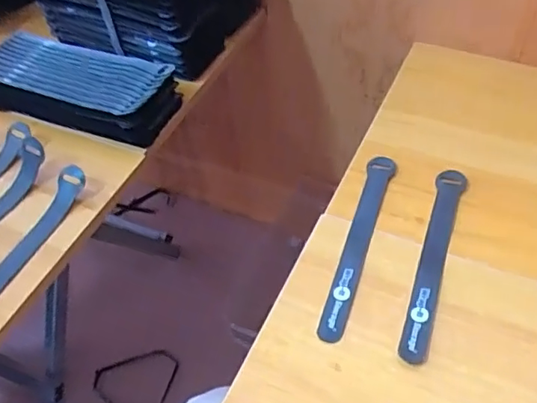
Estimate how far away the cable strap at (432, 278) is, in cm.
45.4
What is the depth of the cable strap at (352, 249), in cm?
47.1
